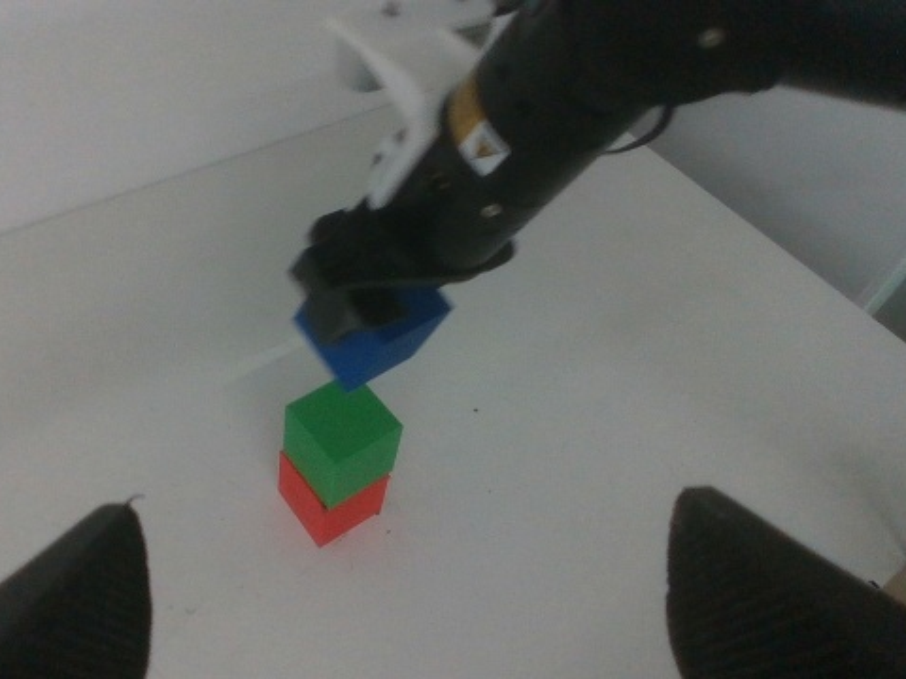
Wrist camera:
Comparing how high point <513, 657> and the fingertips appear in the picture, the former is lower.
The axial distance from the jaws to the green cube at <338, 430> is 33.2 cm.
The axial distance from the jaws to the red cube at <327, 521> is 34.7 cm.
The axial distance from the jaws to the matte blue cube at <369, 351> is 24.6 cm.
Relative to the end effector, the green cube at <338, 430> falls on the left.
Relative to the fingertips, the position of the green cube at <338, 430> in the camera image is higher.
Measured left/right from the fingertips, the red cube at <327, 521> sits 3.6 cm left.
